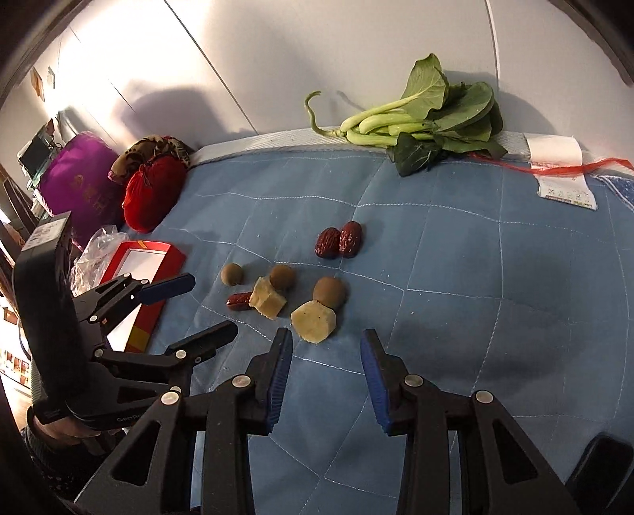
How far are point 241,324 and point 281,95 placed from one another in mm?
316

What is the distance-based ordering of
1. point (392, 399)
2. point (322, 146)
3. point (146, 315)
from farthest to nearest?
point (322, 146), point (146, 315), point (392, 399)

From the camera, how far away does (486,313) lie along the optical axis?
5.01 inches

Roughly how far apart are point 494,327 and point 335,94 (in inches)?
12.24

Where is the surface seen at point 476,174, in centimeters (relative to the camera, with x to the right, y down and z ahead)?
(13.9, -8.8, 17.5)

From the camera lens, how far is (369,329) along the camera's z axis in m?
0.117

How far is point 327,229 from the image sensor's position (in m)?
0.199

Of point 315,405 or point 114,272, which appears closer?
point 315,405

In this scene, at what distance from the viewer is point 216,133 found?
0.415 metres

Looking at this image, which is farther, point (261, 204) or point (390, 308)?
point (261, 204)

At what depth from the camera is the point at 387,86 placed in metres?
0.216

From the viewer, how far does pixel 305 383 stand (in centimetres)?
15.7

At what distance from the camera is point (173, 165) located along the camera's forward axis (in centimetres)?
37.6

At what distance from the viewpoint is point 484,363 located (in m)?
0.115

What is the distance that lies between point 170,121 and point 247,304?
531 mm

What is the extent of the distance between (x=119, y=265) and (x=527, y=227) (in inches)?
24.51

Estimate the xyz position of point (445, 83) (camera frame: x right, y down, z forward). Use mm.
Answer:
(102, -157, 138)

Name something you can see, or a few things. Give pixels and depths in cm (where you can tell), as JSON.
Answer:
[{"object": "purple bag", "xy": [81, 184]}, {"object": "clear plastic bag", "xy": [95, 254]}, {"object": "red cloth bag", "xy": [152, 192], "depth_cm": 34.8}, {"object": "pale chunk", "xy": [313, 321], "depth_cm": 16.1}]
